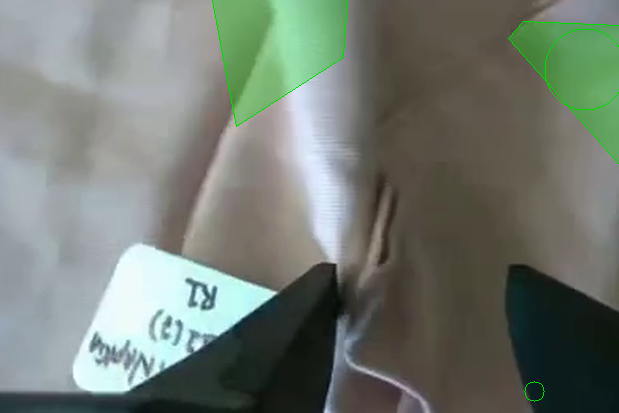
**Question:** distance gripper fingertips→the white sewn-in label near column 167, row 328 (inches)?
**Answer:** 2.4in

